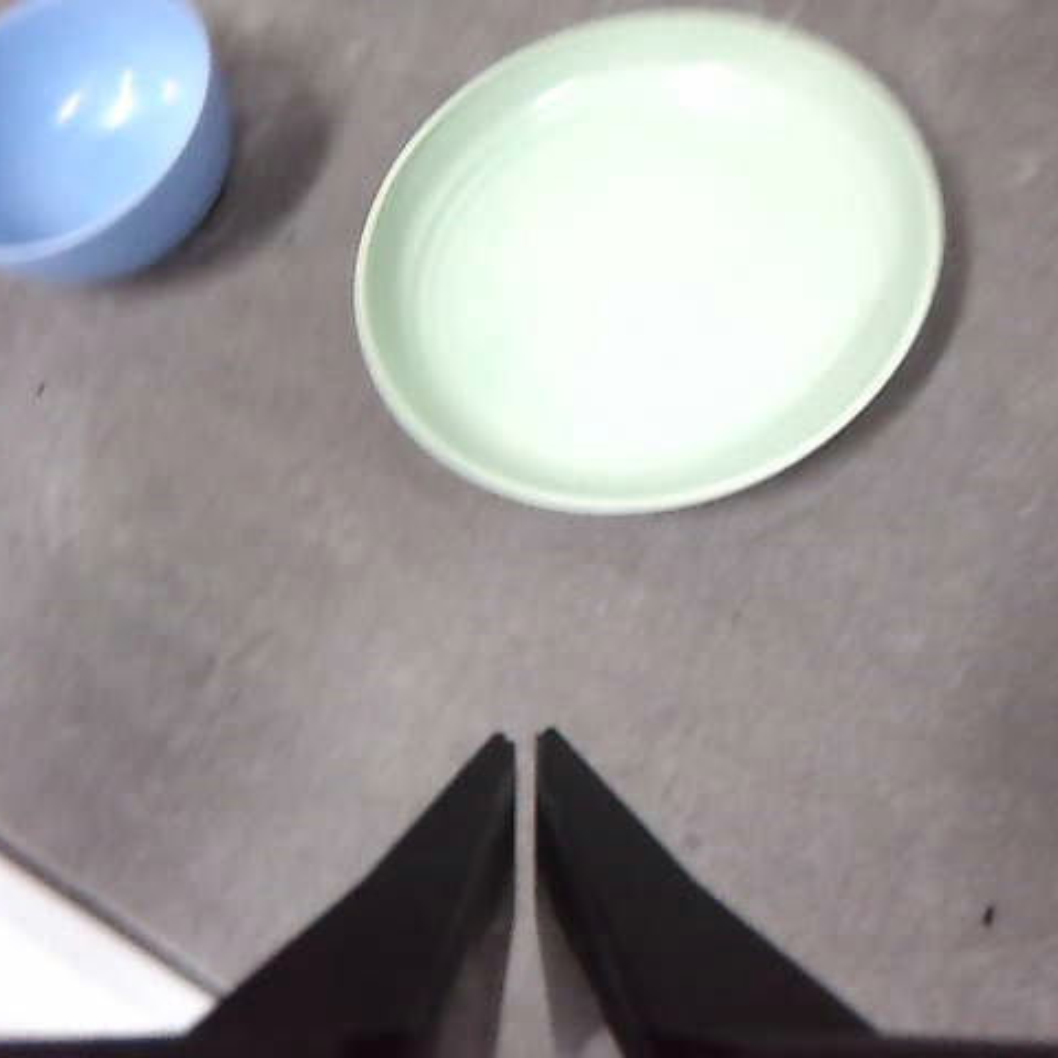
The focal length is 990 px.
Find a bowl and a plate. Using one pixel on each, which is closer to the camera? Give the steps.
Bowl: at (73, 131), depth ≈ 44.9 cm
Plate: at (651, 252), depth ≈ 36.6 cm
Comparison: 36.6 < 44.9
Answer: plate
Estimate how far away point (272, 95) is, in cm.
44.3
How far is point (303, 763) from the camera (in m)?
0.332
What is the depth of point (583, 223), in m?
0.377
